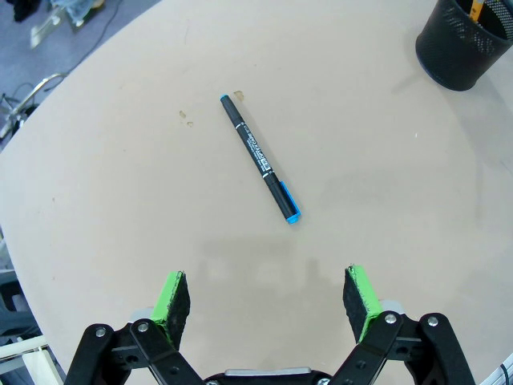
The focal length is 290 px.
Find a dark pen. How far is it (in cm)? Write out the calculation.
Pixel: (260, 157)
Edges: (226, 95), (296, 222)
Span in pixels = sqrt((296 - 226)^2 + (222 - 95)^2) = 145 px
Actual span: about 13.0 cm
Depth = focal length * actual span / span in pixels = 290 * 13.0 / 145 = 26.0 cm
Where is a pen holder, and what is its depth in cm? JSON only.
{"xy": [464, 44], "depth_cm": 16.8}
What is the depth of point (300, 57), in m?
0.26
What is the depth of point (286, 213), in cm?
23.8
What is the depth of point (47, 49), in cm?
145.1
